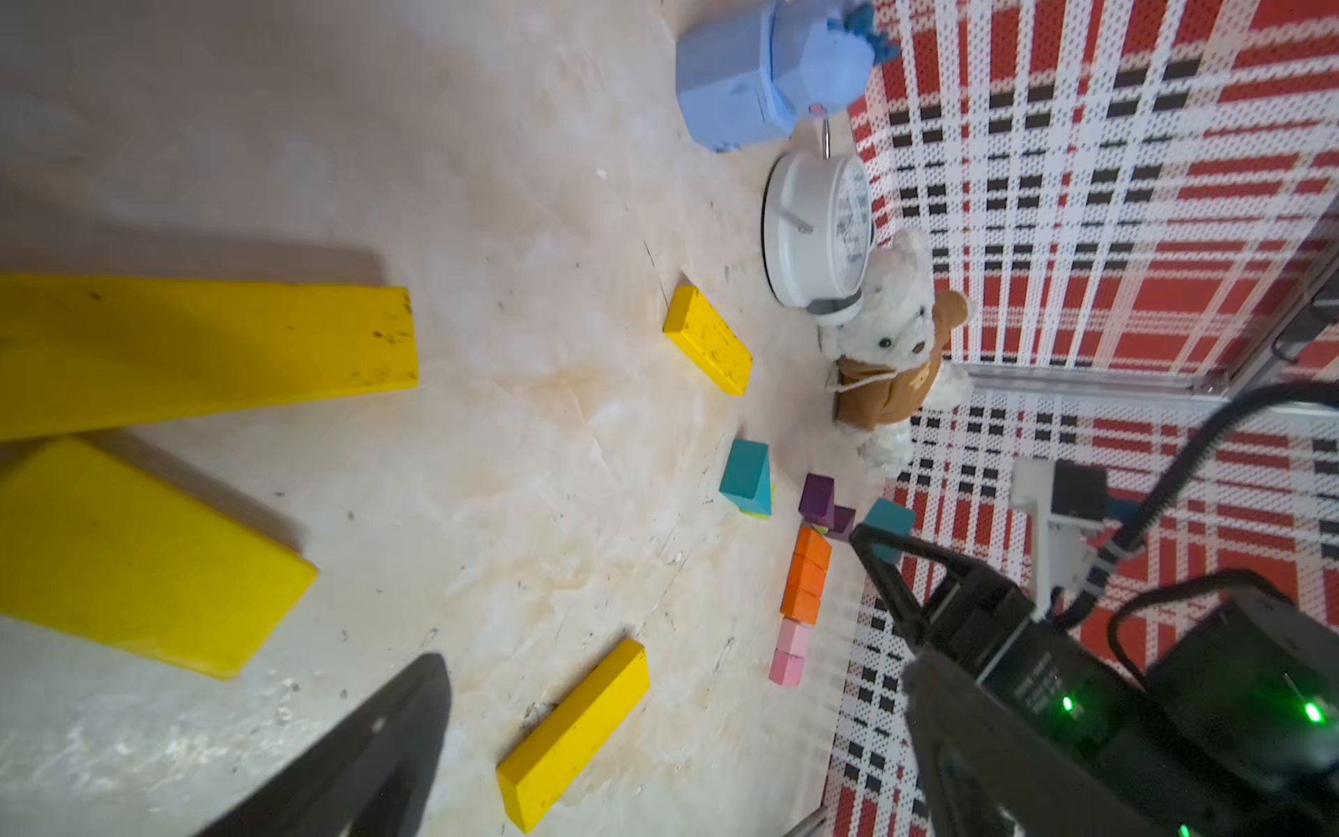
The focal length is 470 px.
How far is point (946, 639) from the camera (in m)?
0.280
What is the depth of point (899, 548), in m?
0.319
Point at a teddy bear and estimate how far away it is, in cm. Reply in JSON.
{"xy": [895, 373], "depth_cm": 51.2}
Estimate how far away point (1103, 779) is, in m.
0.239
